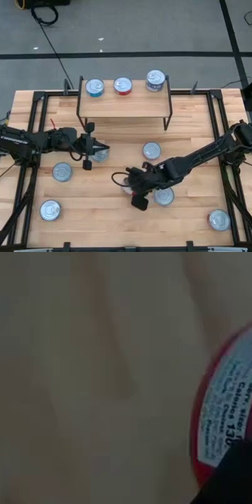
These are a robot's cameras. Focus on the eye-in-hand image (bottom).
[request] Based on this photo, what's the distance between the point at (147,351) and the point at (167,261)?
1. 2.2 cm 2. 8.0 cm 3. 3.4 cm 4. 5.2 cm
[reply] 4. 5.2 cm
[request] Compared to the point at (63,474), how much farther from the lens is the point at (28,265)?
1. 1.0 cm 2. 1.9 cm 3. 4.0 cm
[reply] 3. 4.0 cm
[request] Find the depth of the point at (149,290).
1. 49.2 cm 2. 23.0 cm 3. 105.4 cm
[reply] 2. 23.0 cm
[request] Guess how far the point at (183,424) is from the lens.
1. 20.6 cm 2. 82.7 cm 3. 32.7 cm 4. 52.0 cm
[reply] 1. 20.6 cm
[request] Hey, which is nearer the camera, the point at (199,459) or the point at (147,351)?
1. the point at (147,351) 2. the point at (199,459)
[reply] 2. the point at (199,459)
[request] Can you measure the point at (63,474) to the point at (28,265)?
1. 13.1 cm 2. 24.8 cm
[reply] 1. 13.1 cm
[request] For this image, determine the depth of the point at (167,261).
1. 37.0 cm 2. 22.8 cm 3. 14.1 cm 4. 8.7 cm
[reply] 2. 22.8 cm
